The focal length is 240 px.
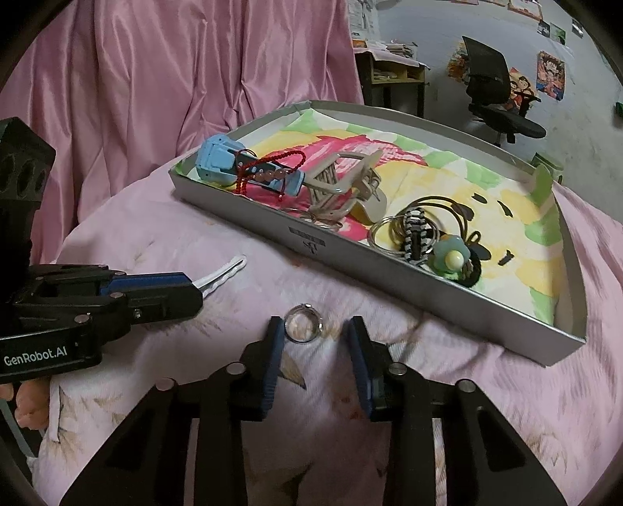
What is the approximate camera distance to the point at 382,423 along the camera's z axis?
82 mm

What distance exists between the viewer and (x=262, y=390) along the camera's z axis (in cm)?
6.7

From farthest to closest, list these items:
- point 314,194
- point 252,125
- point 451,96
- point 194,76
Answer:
point 451,96 > point 194,76 > point 252,125 > point 314,194

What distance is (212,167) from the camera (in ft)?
0.54

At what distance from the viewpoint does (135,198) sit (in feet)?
0.72

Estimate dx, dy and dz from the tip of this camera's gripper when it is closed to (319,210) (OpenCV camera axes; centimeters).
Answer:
(0.3, -7.2, 3.2)

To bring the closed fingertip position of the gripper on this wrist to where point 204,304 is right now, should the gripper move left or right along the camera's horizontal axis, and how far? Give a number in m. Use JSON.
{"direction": "left", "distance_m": 0.062}

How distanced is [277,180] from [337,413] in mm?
165

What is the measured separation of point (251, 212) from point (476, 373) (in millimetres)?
154

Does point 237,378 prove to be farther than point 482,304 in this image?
No

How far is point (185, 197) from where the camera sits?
0.637 ft

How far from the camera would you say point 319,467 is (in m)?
0.07

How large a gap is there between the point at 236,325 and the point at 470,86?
1.69 m

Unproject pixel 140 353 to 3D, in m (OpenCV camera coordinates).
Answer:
(-0.095, 0.050, 0.099)

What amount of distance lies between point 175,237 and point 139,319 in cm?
8.9

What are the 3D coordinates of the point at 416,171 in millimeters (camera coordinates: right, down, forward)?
(102, -90, 211)

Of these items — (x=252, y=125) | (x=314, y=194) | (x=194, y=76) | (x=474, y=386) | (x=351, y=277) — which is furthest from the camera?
(x=194, y=76)

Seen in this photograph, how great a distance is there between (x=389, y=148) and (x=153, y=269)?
0.868 ft

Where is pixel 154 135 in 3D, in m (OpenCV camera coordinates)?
(-0.314, -0.251, 0.345)

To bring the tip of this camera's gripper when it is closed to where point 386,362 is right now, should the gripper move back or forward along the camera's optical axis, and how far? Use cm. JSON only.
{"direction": "back", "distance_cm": 4.8}

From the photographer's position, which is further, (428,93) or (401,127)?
(428,93)

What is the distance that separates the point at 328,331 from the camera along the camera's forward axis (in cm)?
11.5

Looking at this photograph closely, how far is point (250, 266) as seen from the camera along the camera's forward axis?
0.14m

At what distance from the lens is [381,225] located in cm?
16.3

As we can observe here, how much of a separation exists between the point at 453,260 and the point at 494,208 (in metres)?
0.12

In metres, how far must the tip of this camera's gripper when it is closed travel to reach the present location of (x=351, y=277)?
0.04

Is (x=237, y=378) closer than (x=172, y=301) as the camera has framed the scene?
Yes
